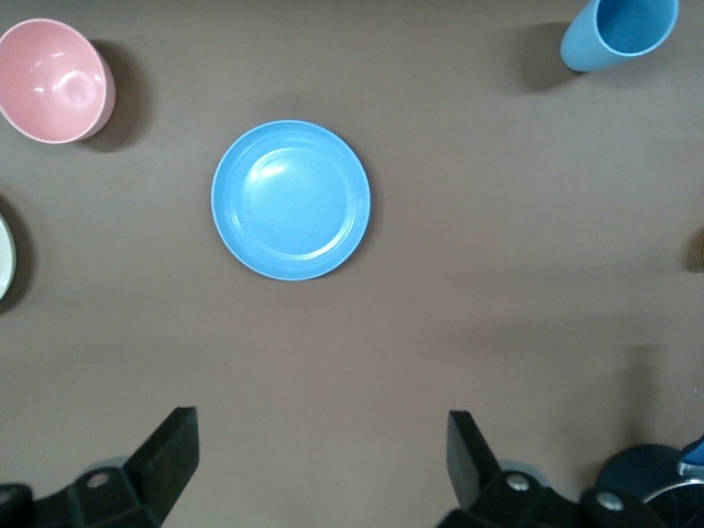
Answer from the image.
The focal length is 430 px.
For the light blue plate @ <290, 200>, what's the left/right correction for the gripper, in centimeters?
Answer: left 7 centimeters
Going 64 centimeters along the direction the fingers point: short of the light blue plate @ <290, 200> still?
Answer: nope
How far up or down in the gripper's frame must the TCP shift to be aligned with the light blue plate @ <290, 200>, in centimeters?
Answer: up 10 centimeters
